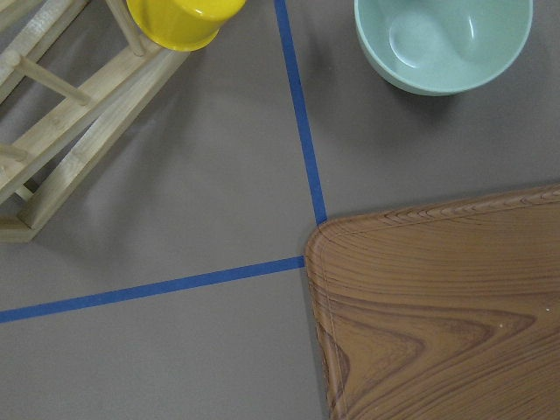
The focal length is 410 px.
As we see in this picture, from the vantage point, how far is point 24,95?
36.6 cm

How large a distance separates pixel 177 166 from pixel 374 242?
185 mm

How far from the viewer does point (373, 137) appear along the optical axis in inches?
14.19

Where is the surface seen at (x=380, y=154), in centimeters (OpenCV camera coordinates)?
(8.8, -5.1, 36.0)

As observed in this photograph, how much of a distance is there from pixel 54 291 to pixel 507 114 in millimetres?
430

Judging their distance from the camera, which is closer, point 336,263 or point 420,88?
point 420,88

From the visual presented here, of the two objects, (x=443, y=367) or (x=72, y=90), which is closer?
(x=72, y=90)

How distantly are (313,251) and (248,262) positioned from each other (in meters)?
0.059

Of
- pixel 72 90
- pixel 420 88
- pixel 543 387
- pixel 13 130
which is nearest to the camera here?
pixel 72 90

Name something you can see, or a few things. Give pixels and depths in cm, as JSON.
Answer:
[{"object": "wooden board", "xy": [437, 316], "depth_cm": 34.2}]

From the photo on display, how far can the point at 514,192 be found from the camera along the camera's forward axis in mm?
351

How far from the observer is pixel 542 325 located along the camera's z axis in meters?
0.341

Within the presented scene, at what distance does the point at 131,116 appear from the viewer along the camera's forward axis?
0.354 metres

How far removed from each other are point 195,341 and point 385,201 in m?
0.206

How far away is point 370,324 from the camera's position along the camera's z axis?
0.343 metres

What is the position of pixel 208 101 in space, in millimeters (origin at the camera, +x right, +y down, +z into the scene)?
(-64, -100, 365)

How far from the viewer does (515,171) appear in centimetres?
35.5

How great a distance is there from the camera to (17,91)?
367 mm
